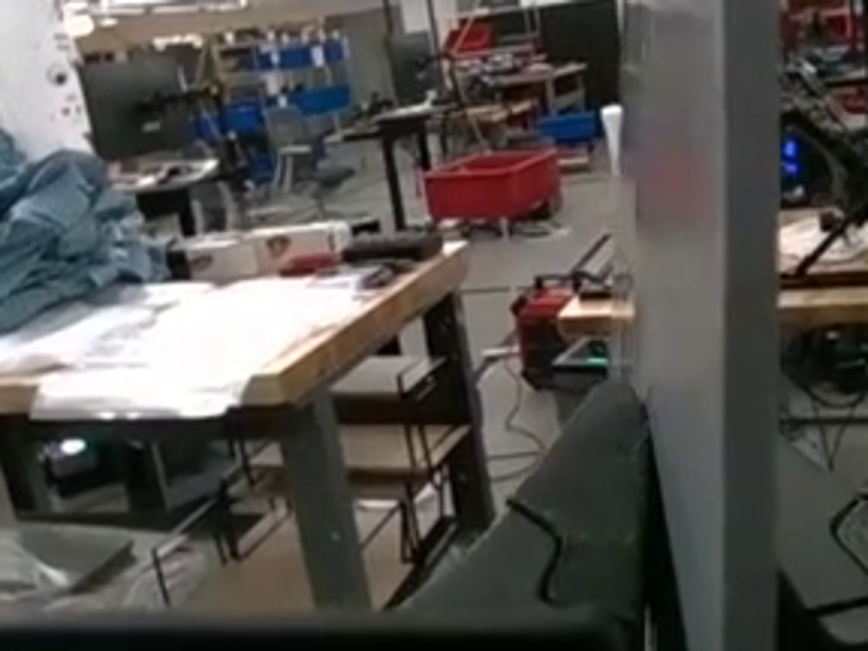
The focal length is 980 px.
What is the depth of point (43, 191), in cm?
176.4
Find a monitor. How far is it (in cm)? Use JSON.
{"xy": [131, 85], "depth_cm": 460.2}
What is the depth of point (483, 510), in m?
2.072
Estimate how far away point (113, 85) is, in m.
4.553
